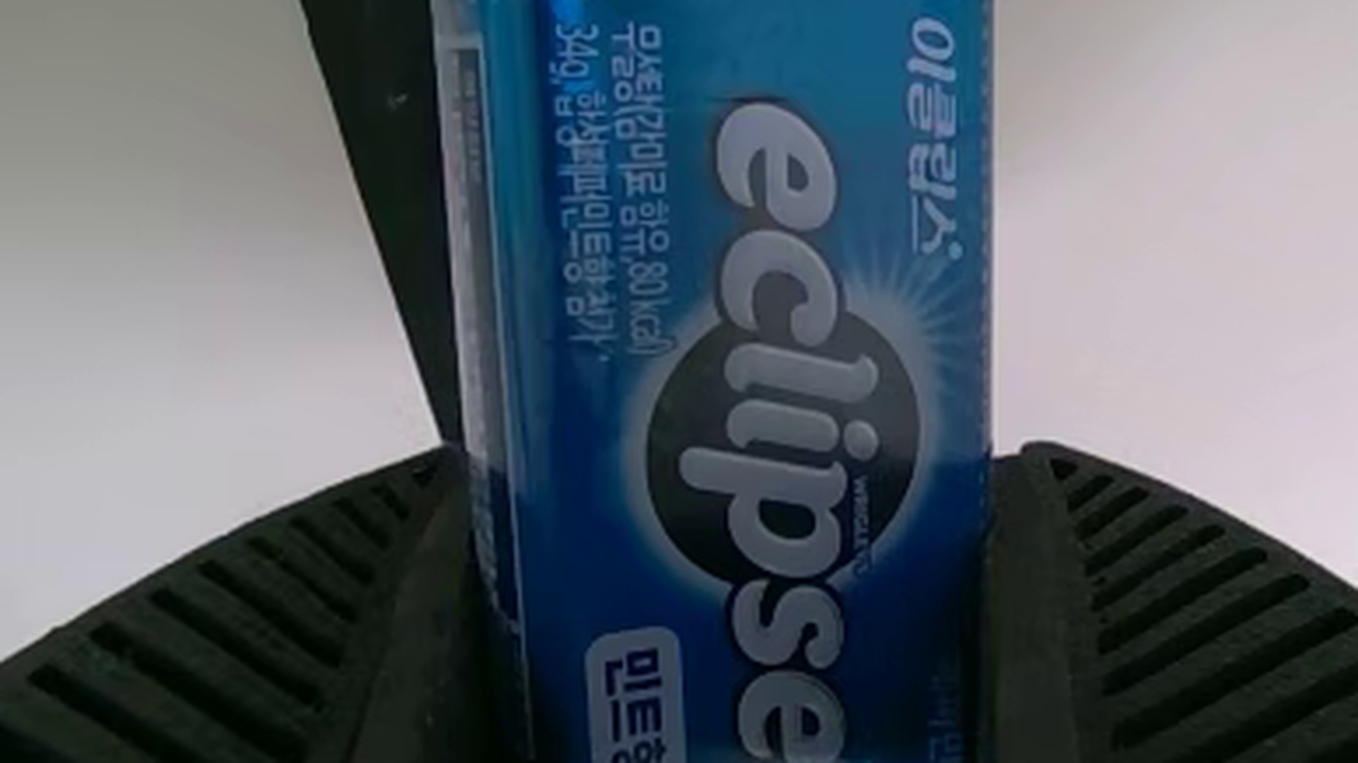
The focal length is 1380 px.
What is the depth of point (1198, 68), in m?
0.200
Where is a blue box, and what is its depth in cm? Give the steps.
Pixel: (715, 141)
Edge pixels: (474, 465), (985, 465)
Apparent size = 985 - 474 = 511 px
Real size ≈ 3.7 cm
Distance = focal length · real size / apparent size = 1380 · 3.7 / 511 = 10.0 cm
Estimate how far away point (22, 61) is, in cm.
19.0
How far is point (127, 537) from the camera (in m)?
0.201
